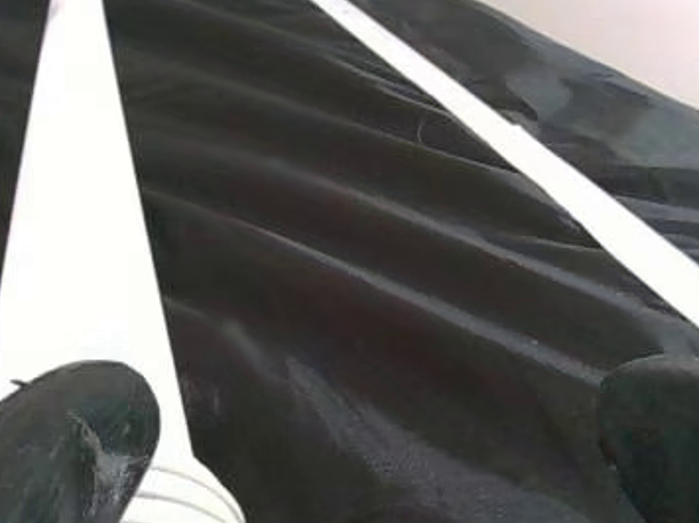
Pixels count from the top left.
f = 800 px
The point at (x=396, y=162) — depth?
0.329 m
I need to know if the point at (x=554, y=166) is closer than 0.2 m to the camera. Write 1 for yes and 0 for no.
0
